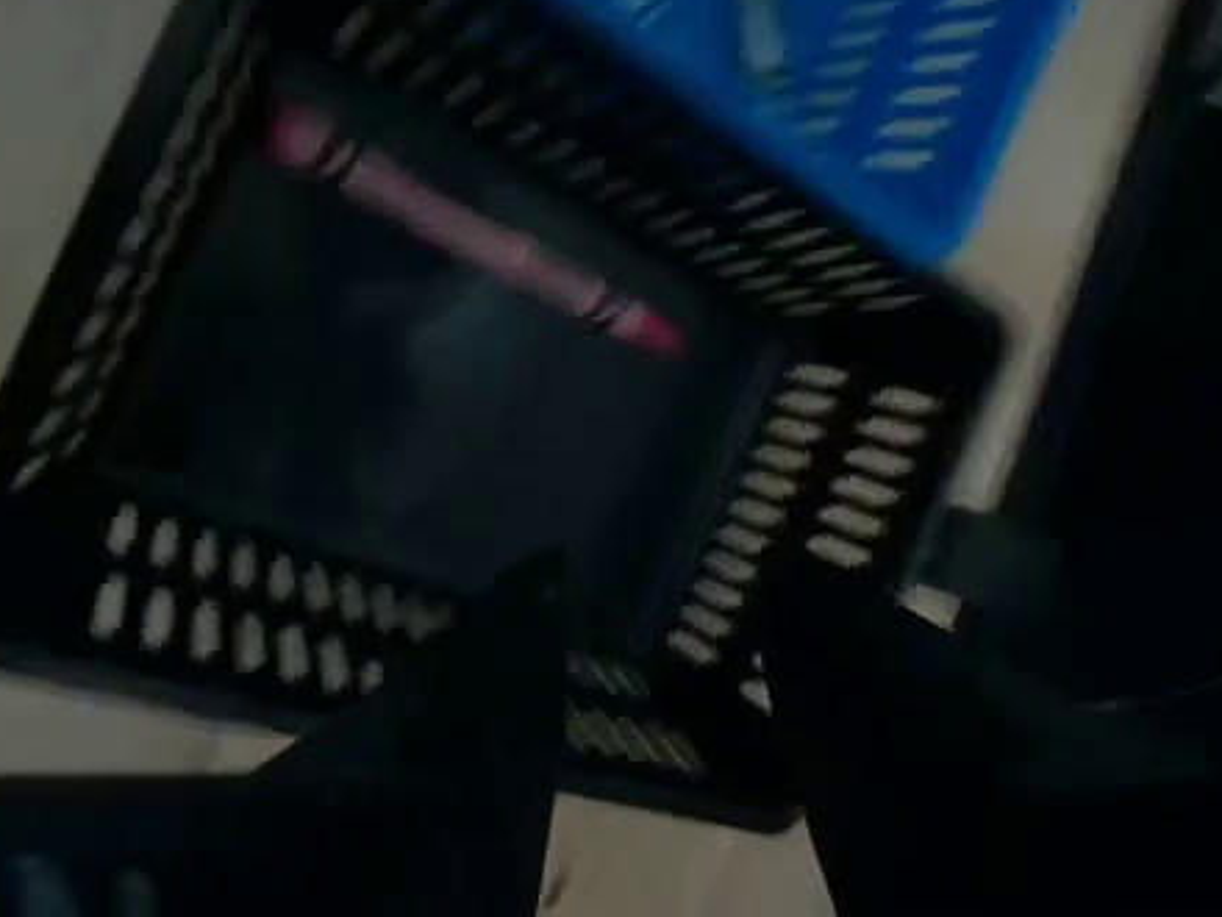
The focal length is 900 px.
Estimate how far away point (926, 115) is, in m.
0.172
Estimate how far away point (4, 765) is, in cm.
16.2
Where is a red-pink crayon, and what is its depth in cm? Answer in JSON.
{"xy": [309, 148], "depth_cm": 16.1}
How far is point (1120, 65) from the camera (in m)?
0.252
